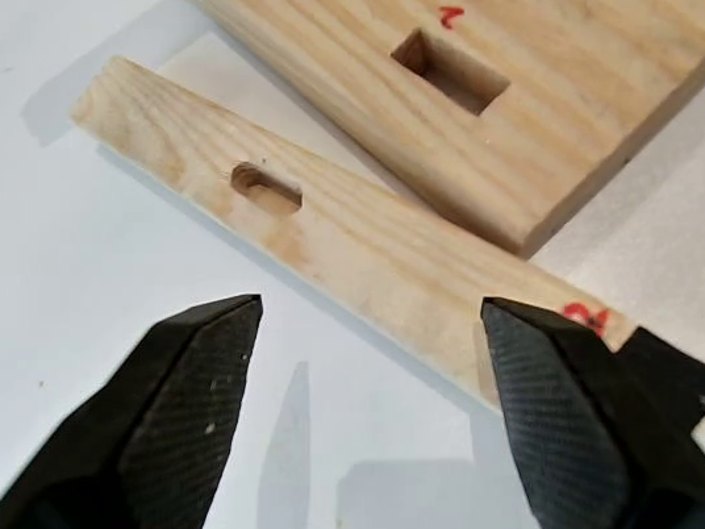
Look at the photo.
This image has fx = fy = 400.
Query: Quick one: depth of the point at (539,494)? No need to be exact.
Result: The depth is 3 inches.
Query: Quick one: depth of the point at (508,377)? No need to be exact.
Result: The depth is 3 inches.
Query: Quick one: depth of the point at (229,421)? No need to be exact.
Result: The depth is 3 inches.
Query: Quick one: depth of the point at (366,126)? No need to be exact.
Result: The depth is 5 inches.
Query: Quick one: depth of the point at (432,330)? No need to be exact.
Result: The depth is 4 inches.
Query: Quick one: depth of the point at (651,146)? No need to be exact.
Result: The depth is 5 inches.
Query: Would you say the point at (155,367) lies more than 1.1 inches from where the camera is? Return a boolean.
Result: True
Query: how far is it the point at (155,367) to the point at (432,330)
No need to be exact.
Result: Around 3 inches, point to point.
